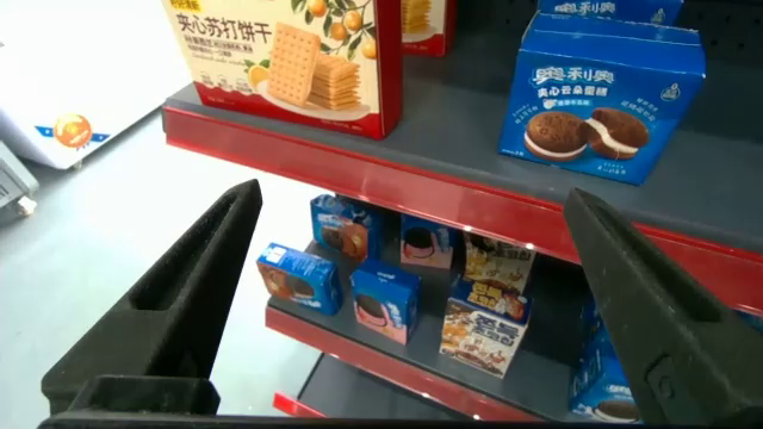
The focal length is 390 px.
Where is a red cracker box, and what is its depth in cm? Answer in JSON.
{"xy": [422, 18], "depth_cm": 43.6}
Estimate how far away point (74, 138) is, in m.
1.676
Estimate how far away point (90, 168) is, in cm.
169.3
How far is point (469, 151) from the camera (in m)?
0.337
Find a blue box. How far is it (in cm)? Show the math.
Position in the image: (301, 275)
Opposite edges: (256, 262), (341, 291)
Size in pixels = √((341 - 256)² + (291 - 262)²) = 90 px
True size ≈ 15.2 cm
Distance = focal length × true size / size in pixels = 390 × 15.2 / 90 = 65.9 cm
